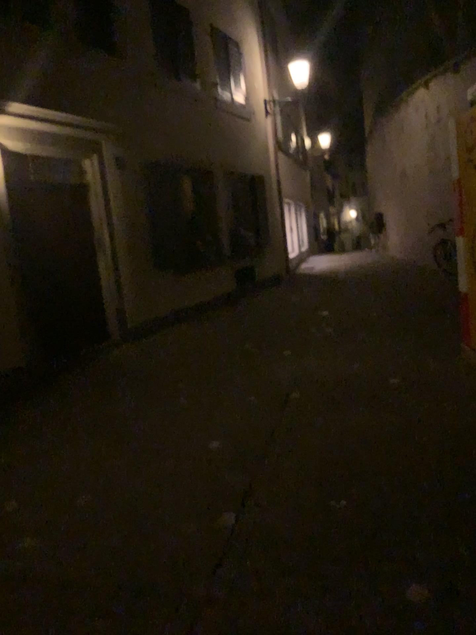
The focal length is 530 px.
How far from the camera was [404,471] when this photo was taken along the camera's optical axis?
298 centimetres

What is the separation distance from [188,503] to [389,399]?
188cm

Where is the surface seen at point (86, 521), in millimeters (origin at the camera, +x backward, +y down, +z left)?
(-2854, 1122, 801)

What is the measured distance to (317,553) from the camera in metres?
2.36

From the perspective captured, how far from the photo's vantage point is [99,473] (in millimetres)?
3344

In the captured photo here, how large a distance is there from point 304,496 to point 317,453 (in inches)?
20.3

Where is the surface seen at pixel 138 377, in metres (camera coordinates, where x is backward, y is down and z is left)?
(-4.95, 0.62, 0.91)

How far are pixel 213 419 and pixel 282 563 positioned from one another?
67.3 inches

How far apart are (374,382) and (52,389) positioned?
2.81m

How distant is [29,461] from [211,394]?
4.91ft

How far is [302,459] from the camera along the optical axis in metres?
3.33

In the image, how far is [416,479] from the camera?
288 centimetres

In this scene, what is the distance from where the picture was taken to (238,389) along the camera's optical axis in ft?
15.0

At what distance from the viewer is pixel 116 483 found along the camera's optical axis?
3.22m

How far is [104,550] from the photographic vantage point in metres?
2.58

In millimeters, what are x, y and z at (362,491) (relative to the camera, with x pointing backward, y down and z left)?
(-2838, 958, -664)

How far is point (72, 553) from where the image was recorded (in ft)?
8.49
